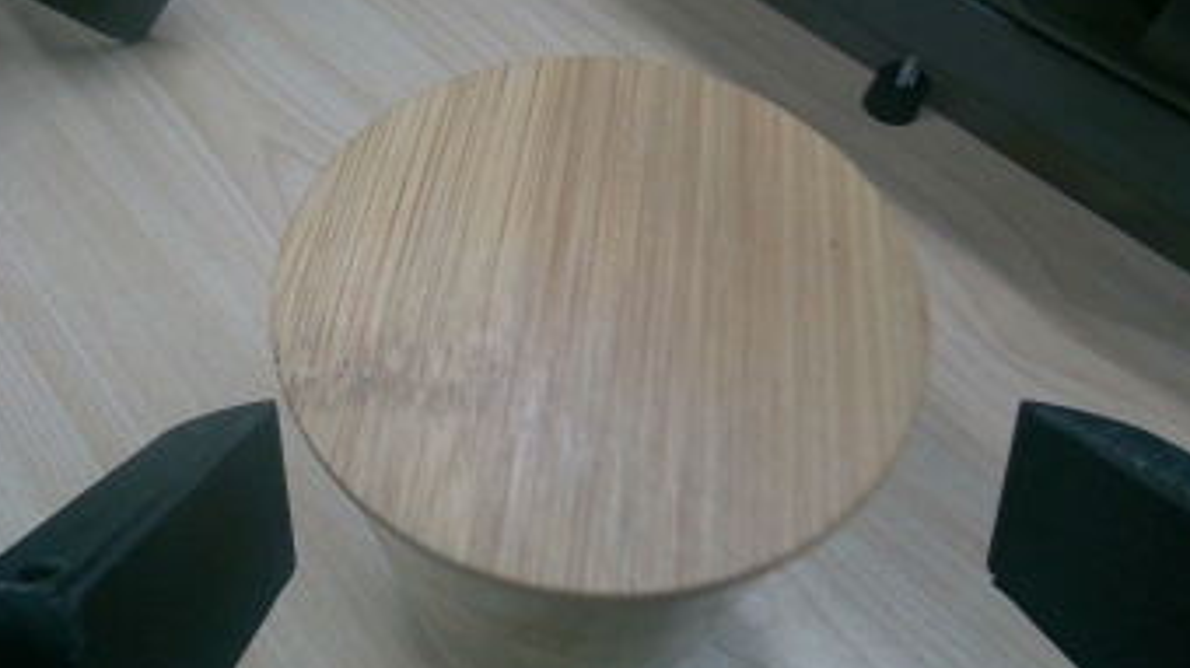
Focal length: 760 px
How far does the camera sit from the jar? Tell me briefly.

From the lens, the jar is about 7 cm away.

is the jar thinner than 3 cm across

No.

